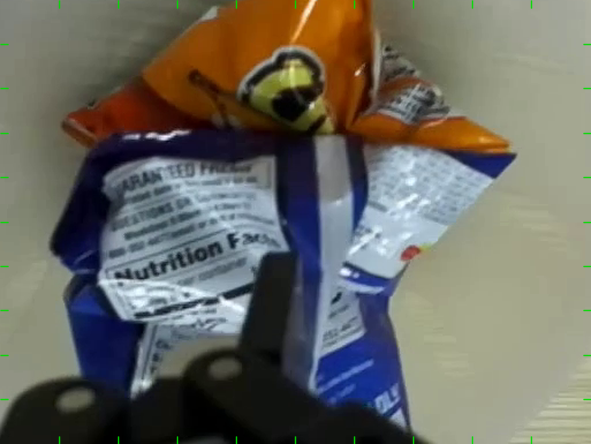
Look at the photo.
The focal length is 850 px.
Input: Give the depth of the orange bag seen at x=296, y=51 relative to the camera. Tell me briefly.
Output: Maybe 19.3 cm.
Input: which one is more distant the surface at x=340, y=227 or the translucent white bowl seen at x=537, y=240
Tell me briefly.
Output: The translucent white bowl seen at x=537, y=240 is the more distant one.
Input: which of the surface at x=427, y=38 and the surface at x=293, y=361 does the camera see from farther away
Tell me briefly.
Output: It would be the surface at x=427, y=38.
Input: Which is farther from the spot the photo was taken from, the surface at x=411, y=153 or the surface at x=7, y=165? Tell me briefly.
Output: That would be the surface at x=7, y=165.
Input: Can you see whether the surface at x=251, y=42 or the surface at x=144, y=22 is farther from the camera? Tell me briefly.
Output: Probably the surface at x=144, y=22.
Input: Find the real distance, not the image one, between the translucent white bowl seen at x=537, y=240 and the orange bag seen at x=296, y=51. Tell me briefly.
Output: They're about 11.7 cm apart.
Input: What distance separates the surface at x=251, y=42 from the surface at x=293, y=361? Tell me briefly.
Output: My estimate is 8.8 cm.
